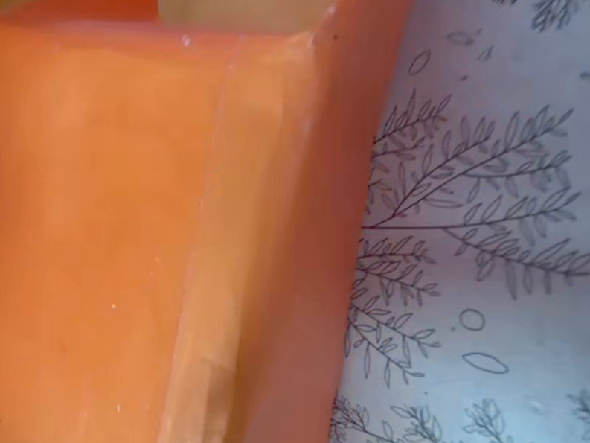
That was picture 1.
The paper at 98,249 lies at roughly 124 millimeters from the camera.
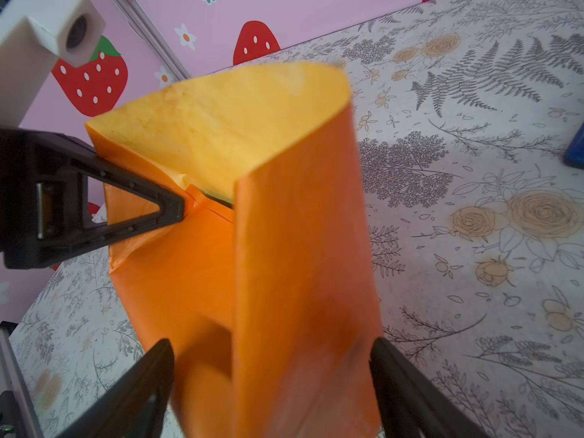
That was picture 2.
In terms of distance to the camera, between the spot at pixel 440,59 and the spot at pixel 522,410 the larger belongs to the spot at pixel 440,59.
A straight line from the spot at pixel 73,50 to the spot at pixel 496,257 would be 298 millimeters long.
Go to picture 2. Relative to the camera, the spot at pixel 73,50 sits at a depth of 120 millimeters.
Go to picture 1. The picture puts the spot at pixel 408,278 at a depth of 161 millimeters.
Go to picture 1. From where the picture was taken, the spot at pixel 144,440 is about 110 millimeters away.
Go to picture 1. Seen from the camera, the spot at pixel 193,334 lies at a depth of 106 millimeters.
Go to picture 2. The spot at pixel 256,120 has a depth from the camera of 91 millimeters.
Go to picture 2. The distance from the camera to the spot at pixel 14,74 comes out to 109 millimeters.
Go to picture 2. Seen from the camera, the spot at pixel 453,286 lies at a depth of 196 millimeters.
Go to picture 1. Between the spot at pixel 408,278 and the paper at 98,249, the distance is 93 millimeters.
